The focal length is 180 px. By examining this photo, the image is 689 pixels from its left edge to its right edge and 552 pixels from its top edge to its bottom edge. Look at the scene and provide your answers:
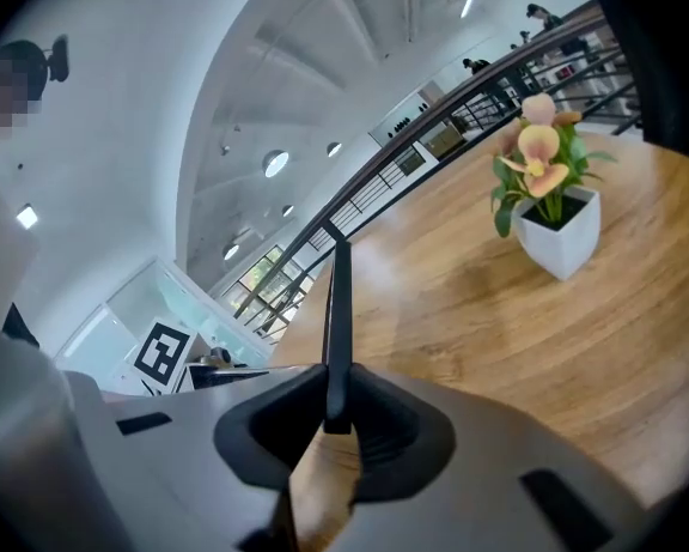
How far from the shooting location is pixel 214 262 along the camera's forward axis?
4.061 metres

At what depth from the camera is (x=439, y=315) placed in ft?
0.691

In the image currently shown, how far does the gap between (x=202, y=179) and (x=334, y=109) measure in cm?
387.0

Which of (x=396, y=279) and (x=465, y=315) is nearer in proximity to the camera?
(x=465, y=315)

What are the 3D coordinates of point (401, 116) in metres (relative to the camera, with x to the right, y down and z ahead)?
(1.801, -4.934, 4.432)

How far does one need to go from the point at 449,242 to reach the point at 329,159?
20.194 ft

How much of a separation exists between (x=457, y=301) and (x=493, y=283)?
0.158ft

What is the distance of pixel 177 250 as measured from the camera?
1822mm

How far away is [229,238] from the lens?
14.404 ft

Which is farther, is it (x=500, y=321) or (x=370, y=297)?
(x=370, y=297)

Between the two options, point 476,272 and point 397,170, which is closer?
point 476,272

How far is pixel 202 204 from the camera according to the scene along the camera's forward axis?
3.055m

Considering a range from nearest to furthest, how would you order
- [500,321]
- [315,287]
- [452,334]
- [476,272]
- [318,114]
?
[500,321]
[452,334]
[476,272]
[315,287]
[318,114]

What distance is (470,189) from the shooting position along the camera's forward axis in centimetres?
35.8

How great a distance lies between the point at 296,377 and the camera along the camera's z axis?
84mm

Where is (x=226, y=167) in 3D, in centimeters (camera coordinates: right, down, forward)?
(-239.2, -224.7, 296.2)

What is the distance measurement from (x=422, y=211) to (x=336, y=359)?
501 mm

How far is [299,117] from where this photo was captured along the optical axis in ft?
11.355

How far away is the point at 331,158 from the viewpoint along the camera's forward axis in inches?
203.35

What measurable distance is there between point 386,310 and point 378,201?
19.760 ft

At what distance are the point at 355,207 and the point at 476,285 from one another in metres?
6.155

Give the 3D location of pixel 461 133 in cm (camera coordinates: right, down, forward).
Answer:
(321.7, -388.7, 370.9)

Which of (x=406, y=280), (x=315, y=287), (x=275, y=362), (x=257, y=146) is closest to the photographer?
(x=406, y=280)
